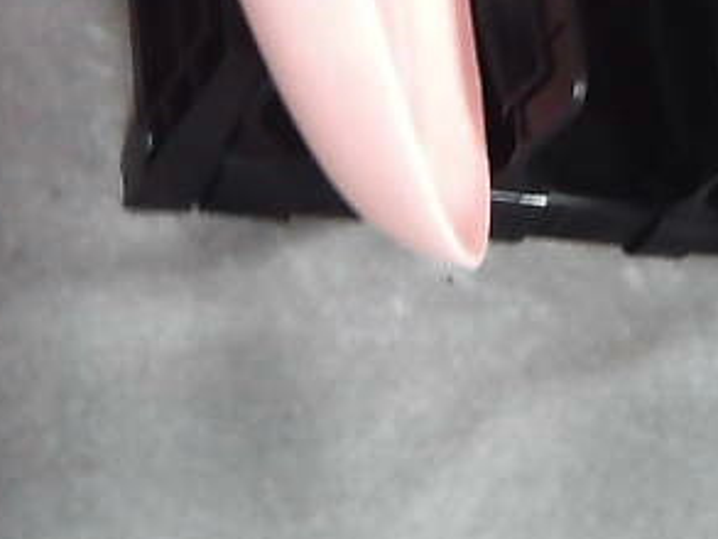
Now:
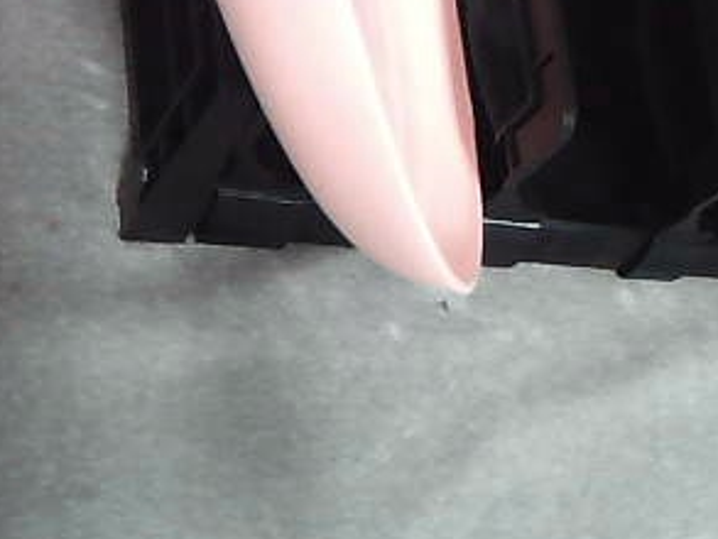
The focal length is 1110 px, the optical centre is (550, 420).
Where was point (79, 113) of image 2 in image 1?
[83, 80]
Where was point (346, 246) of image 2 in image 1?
[352, 218]
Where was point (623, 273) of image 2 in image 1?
[630, 250]
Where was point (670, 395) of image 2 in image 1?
[676, 375]
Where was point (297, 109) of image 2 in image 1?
[307, 75]
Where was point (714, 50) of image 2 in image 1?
out of view
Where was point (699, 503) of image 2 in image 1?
[704, 484]
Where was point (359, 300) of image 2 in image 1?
[364, 273]
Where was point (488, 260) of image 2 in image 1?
[495, 235]
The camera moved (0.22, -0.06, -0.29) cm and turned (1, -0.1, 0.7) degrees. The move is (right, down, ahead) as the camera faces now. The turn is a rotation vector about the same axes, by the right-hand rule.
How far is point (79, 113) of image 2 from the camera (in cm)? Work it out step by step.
In image 1: (83, 80)
Lens distortion: small
Corrected for the turn = (83, 80) rotated by (-1, 0.1, -0.7) degrees = (84, 107)
Shift in y = 107 - 113 = -6 px, too small to triangulate
Estimated depth: about 28.6 cm
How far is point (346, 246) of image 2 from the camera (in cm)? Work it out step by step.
In image 1: (352, 218)
Lens distortion: small
Corrected for the turn = (352, 218) rotated by (-1, 0.1, -0.7) degrees = (352, 240)
Shift in x = 352 - 346 = 6 px, too small to triangulate
Estimated depth: about 31.6 cm
